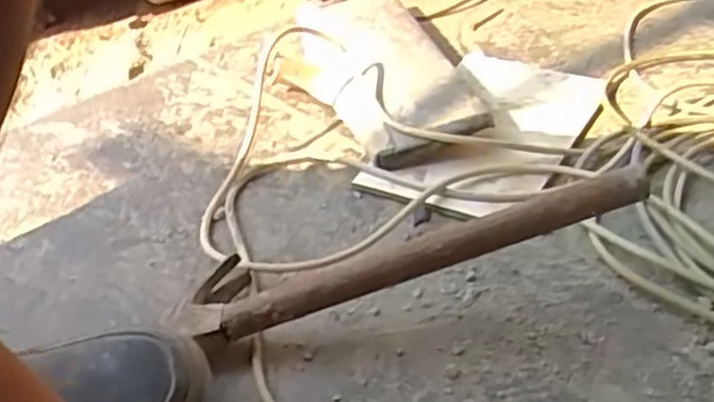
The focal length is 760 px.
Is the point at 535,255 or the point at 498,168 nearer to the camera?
the point at 535,255

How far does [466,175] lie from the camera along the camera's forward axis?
2.211 feet

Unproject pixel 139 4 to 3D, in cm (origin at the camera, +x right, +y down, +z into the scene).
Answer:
(-34.5, -31.1, 121.6)

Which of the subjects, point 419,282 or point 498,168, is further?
point 498,168

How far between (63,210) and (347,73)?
1.039 ft

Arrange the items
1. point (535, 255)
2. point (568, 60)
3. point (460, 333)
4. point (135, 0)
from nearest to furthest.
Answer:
point (460, 333) → point (535, 255) → point (568, 60) → point (135, 0)

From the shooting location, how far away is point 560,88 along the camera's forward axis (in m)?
0.82

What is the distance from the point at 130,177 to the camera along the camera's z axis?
0.73 meters

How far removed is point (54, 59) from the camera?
110.7cm

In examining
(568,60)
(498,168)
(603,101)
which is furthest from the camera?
(568,60)

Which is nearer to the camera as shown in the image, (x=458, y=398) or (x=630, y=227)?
(x=458, y=398)

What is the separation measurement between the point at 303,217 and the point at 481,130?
178 millimetres

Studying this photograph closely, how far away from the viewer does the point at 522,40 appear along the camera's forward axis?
35.98 inches

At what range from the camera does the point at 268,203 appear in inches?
27.20

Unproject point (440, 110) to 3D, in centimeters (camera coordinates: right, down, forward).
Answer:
(7.8, -8.5, 71.1)

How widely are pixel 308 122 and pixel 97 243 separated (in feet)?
0.84

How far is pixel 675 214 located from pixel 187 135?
471 mm

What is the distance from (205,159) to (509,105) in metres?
0.31

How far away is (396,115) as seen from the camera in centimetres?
72.4

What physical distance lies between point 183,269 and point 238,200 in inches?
3.84

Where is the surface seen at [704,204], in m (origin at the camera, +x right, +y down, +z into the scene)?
(0.301, 0.003, 0.652)

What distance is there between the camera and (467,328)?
552 millimetres

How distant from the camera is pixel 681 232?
1.988 ft
